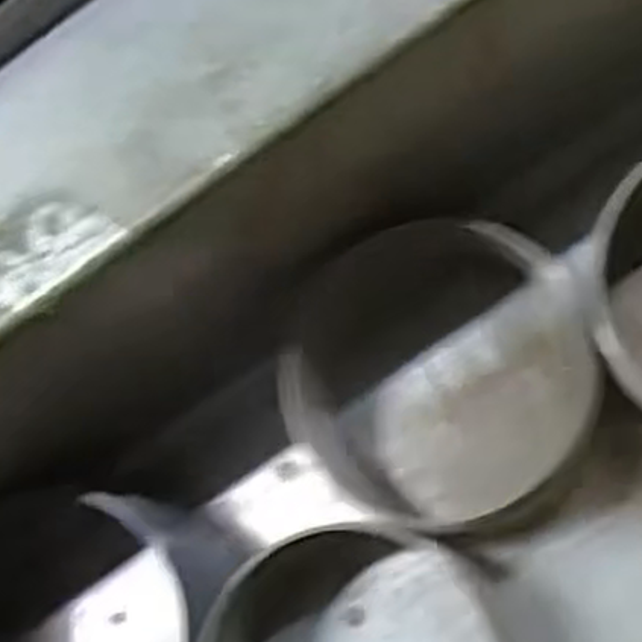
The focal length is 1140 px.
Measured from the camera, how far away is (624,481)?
1.698 ft

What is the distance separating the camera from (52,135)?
44.0 centimetres

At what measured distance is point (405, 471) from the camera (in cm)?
57.2

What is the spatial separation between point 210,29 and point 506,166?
0.156 meters

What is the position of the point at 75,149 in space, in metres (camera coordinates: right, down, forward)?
(-0.086, -0.061, 0.433)

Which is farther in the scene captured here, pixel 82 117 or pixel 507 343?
pixel 507 343

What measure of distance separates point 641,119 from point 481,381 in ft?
0.493

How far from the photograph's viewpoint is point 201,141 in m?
0.411

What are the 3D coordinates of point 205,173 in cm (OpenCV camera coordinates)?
(-3.9, -5.0, 41.0)

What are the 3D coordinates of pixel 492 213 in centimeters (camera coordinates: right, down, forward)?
(7.9, -4.9, 52.4)

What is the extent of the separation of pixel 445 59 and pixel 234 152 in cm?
8.3

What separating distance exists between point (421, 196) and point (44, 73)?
0.515 ft

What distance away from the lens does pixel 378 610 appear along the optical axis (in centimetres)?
54.5

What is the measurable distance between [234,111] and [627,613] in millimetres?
292

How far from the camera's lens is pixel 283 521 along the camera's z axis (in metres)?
0.573

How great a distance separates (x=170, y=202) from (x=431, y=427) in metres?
0.211

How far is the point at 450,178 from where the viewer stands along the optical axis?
0.501 meters

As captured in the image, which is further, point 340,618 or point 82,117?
point 340,618

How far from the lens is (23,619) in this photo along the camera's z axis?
1.935 feet

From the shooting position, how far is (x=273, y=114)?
411 millimetres
